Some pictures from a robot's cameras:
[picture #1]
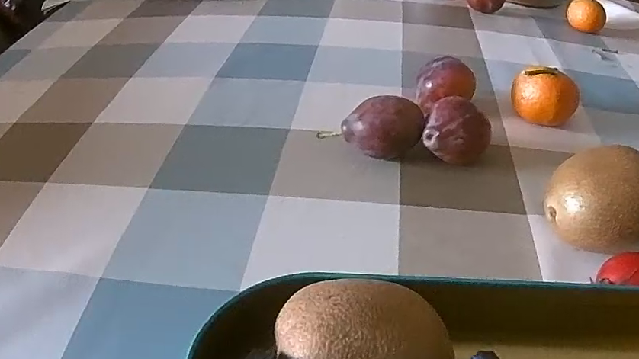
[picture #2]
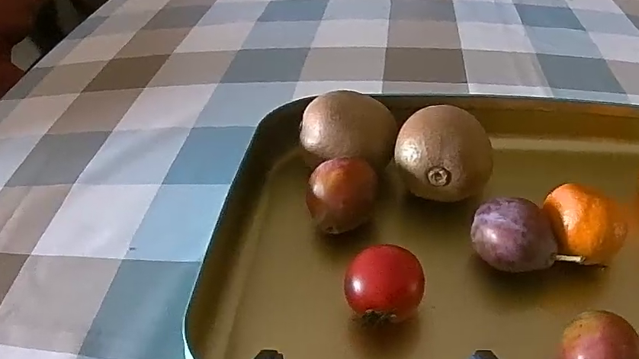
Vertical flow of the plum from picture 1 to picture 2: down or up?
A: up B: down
B
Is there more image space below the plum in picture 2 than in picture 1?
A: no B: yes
A
